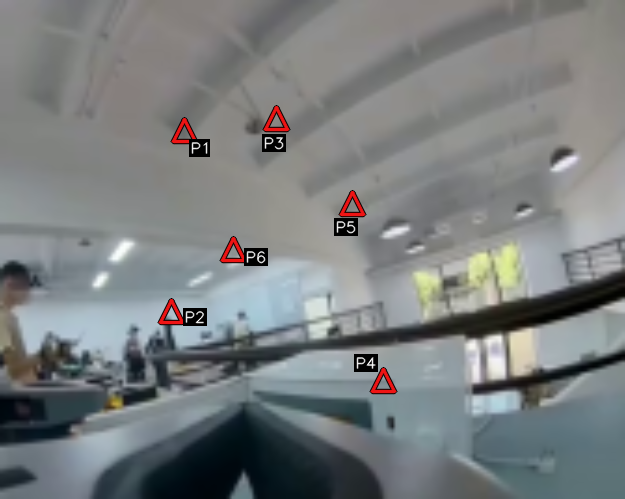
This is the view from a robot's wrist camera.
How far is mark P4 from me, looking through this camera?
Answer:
approximately 0.33 m
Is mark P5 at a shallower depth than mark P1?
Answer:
no
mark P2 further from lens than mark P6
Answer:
yes
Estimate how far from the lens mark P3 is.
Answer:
approximately 3.32 m
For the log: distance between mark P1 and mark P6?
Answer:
approximately 1.77 m
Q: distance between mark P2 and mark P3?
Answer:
approximately 4.75 m
